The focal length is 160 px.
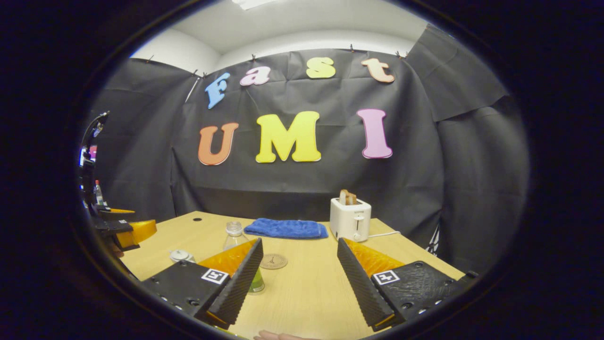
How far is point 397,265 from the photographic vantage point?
0.08 metres

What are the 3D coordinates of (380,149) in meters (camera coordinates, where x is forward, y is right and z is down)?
(0.652, 0.370, -0.134)

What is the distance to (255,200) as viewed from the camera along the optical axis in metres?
0.79

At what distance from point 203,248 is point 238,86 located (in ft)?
3.88

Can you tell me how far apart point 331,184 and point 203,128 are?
1014 millimetres

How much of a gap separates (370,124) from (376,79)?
41.2 cm

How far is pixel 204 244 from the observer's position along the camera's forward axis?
16.81 inches

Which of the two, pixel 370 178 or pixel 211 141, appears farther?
pixel 211 141

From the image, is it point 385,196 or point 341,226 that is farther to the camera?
point 385,196

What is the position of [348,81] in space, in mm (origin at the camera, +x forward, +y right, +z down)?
(745, 279, -650)

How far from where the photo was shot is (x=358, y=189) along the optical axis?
0.71 m

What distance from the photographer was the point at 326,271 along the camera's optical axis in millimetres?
327

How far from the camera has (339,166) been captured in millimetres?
728

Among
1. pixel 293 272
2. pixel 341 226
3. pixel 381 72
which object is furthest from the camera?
pixel 381 72

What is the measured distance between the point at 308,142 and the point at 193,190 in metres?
0.89

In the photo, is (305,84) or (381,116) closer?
(381,116)

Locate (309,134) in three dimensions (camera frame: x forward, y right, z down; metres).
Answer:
(0.775, 0.030, -0.238)

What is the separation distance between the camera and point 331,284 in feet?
0.87

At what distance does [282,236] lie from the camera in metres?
0.56

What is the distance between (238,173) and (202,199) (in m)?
0.38

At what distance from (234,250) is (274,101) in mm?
938

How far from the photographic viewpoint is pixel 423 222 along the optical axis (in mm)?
597

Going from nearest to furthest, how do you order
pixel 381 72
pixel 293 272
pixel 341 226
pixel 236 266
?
pixel 236 266
pixel 293 272
pixel 341 226
pixel 381 72
